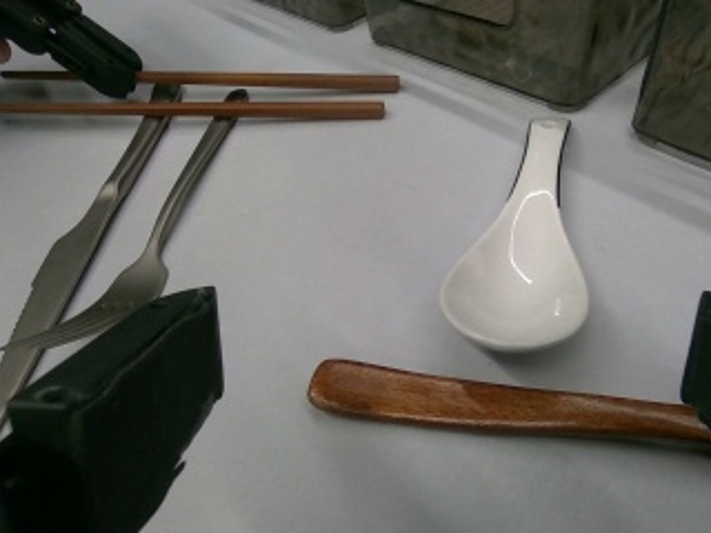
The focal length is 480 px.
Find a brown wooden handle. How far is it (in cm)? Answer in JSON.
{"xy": [358, 389], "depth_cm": 13.9}
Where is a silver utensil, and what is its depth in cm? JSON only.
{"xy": [138, 285], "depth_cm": 18.6}
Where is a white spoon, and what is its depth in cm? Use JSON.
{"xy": [514, 292], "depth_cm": 14.6}
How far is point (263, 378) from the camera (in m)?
0.15
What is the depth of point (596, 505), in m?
0.12
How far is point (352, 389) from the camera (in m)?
0.14
